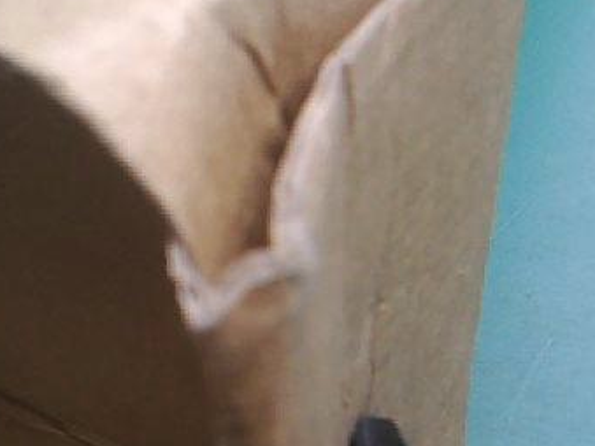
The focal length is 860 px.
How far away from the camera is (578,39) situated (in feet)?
1.162

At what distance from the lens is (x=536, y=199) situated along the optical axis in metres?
0.302

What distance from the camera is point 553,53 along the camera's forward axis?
0.351 metres

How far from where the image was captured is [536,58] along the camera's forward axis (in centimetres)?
35.2

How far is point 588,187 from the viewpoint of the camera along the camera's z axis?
0.302 m

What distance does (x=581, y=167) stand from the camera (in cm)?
30.8

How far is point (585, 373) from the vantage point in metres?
0.256
